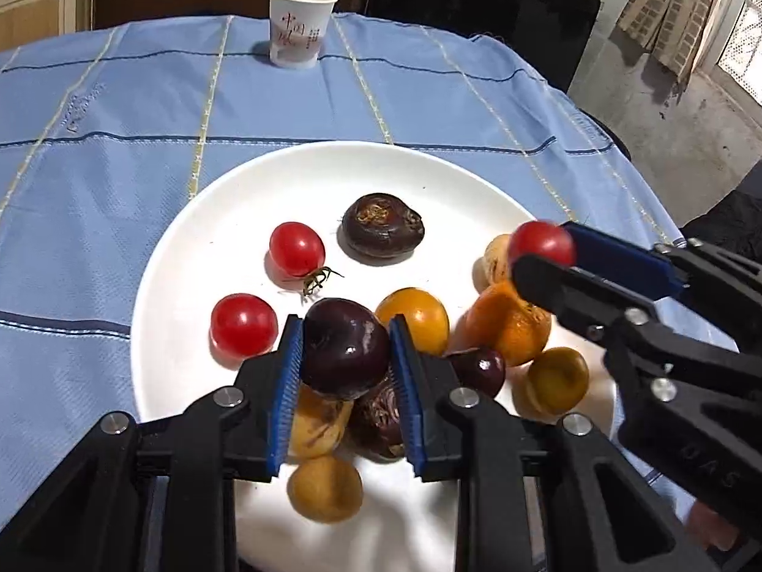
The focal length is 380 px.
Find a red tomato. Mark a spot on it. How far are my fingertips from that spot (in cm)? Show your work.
Where the fingertips would meet: pixel (343, 332), depth ≈ 13.1 cm
Red tomato: pixel (297, 252), depth ≈ 18.2 cm
Ahead = object depth - fingertip depth = 18.2 - 13.1 = 5.1 cm
Right of the fingertips ≈ -2.3 cm
Down from the fingertips ≈ -2.6 cm
Total distance = √(ahead² + right² + down²) = √(5.1² + (-2.3)² + (-2.6)²) = 6.2 cm
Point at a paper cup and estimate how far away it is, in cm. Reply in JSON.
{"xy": [300, 11], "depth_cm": 32.0}
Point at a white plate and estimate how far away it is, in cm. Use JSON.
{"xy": [392, 553], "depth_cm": 11.6}
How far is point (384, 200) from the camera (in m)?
0.22
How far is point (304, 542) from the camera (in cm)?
11.2
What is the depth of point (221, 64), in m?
0.36
